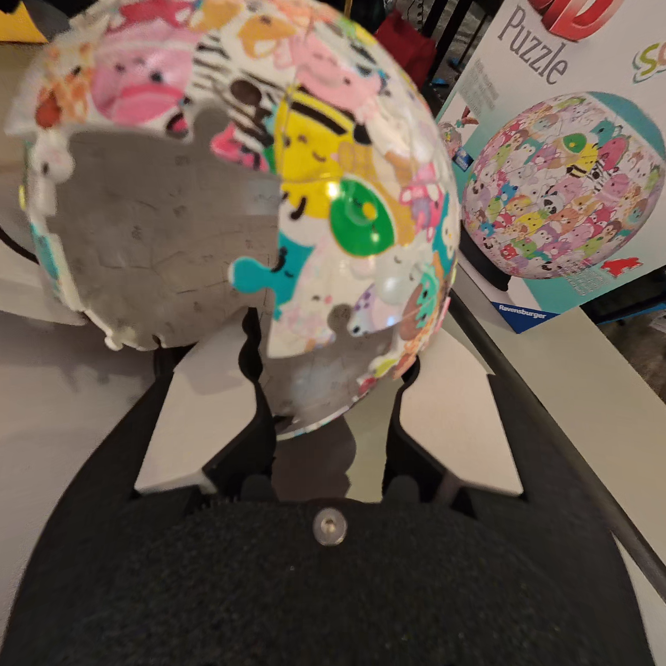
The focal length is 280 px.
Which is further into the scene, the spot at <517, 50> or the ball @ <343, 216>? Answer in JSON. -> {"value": "spot at <517, 50>"}
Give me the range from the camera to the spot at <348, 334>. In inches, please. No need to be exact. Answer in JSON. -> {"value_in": 3}
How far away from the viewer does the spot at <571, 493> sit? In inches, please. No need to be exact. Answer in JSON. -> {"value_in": 2}
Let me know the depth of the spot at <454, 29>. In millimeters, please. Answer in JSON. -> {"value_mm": 1987}
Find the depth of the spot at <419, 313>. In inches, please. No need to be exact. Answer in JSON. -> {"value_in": 3}
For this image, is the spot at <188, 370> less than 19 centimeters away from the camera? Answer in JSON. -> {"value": true}
